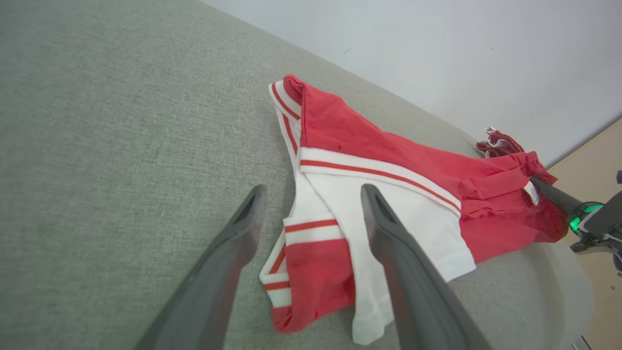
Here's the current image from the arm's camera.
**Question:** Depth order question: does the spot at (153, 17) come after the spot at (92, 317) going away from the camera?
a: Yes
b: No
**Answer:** a

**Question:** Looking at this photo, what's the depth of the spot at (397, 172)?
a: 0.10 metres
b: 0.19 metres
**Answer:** b

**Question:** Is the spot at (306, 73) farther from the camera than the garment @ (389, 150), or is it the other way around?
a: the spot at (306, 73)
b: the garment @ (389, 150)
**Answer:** a

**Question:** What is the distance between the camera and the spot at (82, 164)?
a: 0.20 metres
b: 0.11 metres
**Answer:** b

